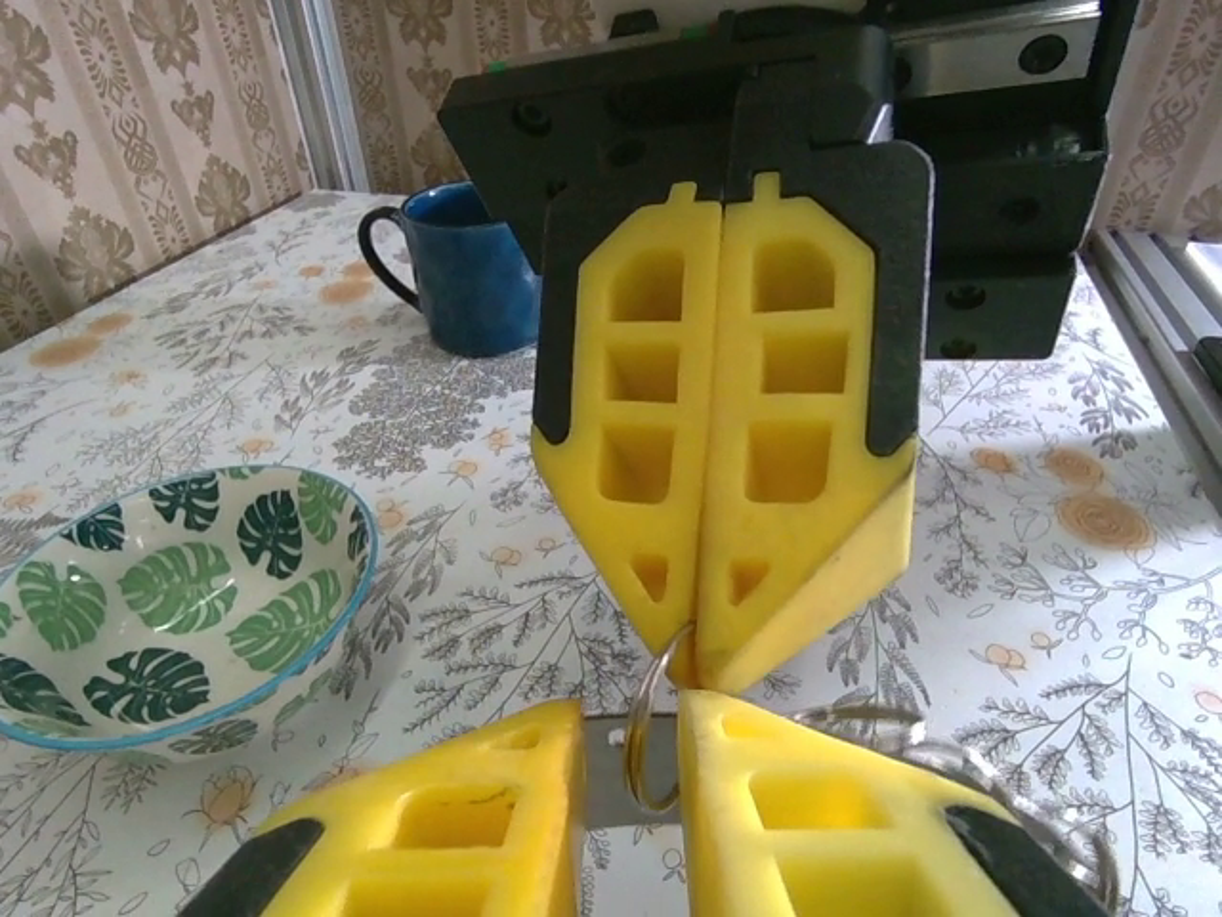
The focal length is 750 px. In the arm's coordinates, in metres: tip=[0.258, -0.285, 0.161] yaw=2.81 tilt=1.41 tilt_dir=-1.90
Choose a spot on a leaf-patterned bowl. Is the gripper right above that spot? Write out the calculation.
Leaf-patterned bowl: pixel (172, 625)
Spot straight below the gripper: (633, 750)
Offset right in the image ≈ -0.177 m
Offset up in the image ≈ 0.136 m
Image right, in the arm's axes = (cos(yaw), sin(yaw)) = (cos(2.81), sin(2.81)) = (-0.946, 0.326)
Image up, in the arm's axes = (-sin(yaw), cos(yaw)) = (-0.326, -0.946)
Move = offset right * image right + offset up * image up = -0.177 * (-0.946, 0.326) + 0.136 * (-0.326, -0.946) = (0.123, -0.186) m
Goal = tip + move = (0.258, -0.285) + (0.123, -0.186) = (0.381, -0.471) m
Length of the move = sqrt(0.123^2 + (-0.186)^2) = 0.223 m
Lined up (within 0.02 m)? 0.223 >= 0.02, so no
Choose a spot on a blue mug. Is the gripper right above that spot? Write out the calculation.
Blue mug: pixel (478, 285)
Spot straight below the gripper: (633, 750)
Offset right in the image ≈ -0.088 m
Offset up in the image ≈ 0.356 m
Image right, in the arm's axes = (cos(yaw), sin(yaw)) = (cos(2.81), sin(2.81)) = (-0.946, 0.326)
Image up, in the arm's axes = (-sin(yaw), cos(yaw)) = (-0.326, -0.946)
Move = offset right * image right + offset up * image up = -0.088 * (-0.946, 0.326) + 0.356 * (-0.326, -0.946) = (-0.033, -0.365) m
Goal = tip + move = (0.258, -0.285) + (-0.033, -0.365) = (0.225, -0.650) m
Length of the move = sqrt((-0.033)^2 + (-0.365)^2) = 0.366 m
Lined up (within 0.02 m)? 0.366 >= 0.02, so no
